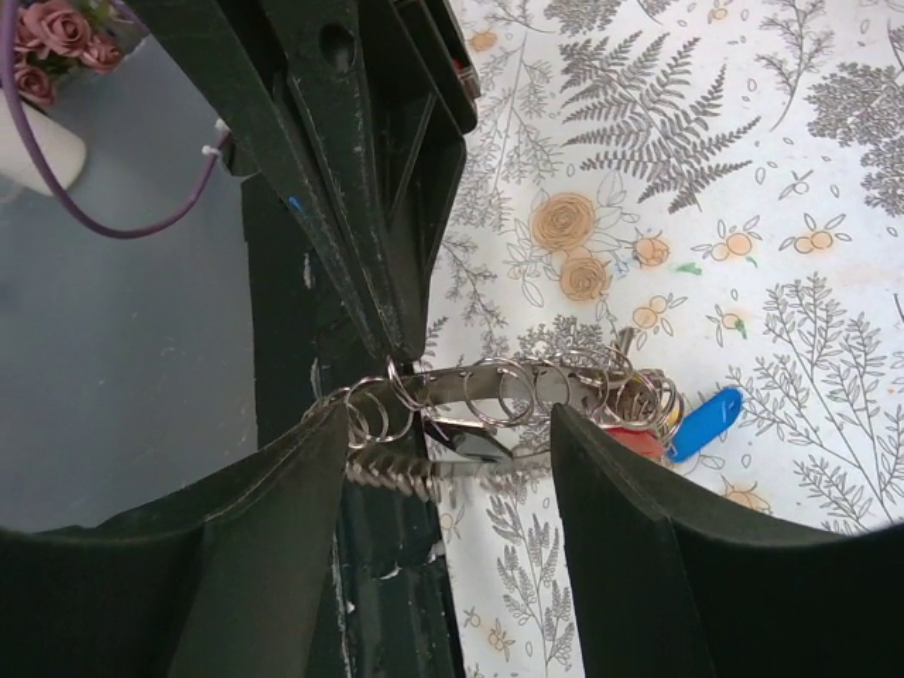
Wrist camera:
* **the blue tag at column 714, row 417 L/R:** right
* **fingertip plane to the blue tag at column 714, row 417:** 6.0 centimetres
